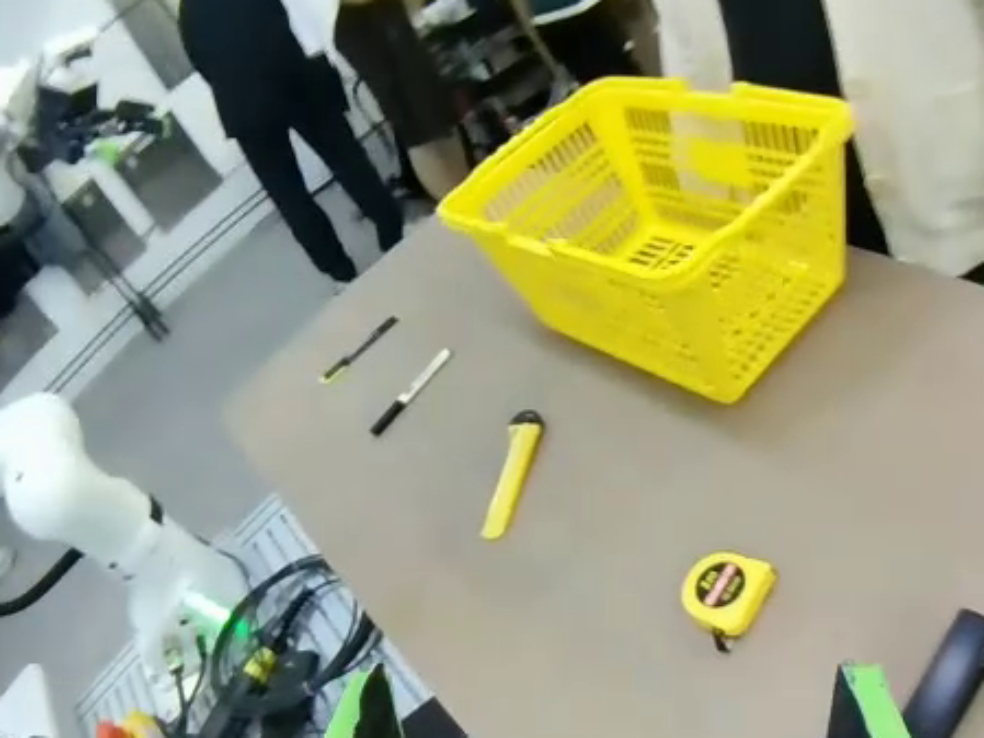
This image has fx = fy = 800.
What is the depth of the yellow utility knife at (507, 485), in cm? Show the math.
True span: about 14.3 cm
Endpoints: (489, 540), (531, 413)
Span in pixels = sqrt((531 - 489)^2 + (540 - 413)^2) = 134 px
Distance from the camera = focal length * true span / span in pixels = 800 * 14.3 / 134 = 85.4 cm
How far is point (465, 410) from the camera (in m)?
0.948
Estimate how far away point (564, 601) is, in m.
0.698
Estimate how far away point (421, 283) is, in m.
1.187
